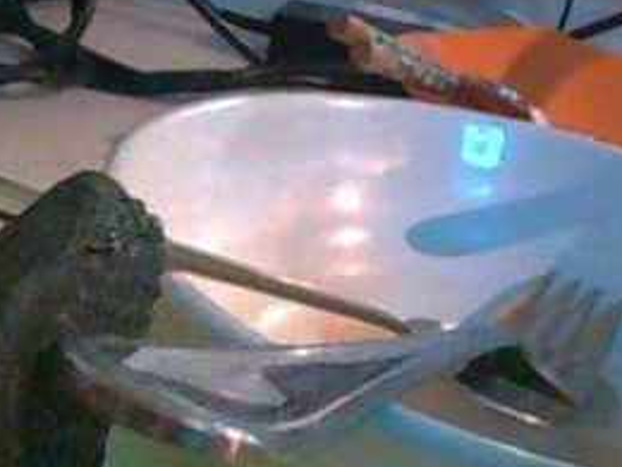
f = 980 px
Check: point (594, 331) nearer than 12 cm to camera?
no
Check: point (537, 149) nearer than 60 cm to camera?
yes
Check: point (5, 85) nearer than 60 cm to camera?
yes
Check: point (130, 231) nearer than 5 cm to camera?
no
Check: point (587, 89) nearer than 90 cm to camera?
yes
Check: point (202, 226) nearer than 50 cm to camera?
yes
